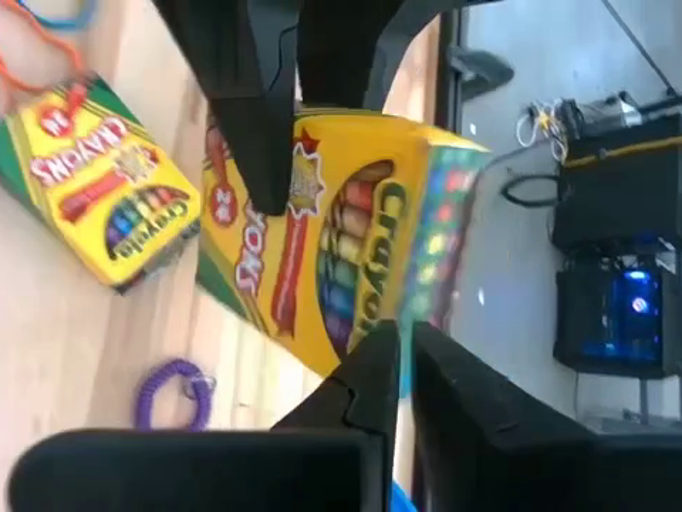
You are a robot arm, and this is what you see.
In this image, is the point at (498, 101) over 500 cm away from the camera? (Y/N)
N
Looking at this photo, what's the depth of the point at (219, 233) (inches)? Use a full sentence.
From where the picture was taken, the point at (219, 233) is about 6.4 in away.
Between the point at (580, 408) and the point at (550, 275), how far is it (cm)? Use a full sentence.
A straight line from the point at (550, 275) to the point at (580, 408) would be 73.3 cm long.
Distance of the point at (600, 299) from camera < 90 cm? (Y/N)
N
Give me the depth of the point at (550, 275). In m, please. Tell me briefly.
The point at (550, 275) is at a depth of 2.242 m.
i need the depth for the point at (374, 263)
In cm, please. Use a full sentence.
The point at (374, 263) appears at a camera distance of 11.2 cm.
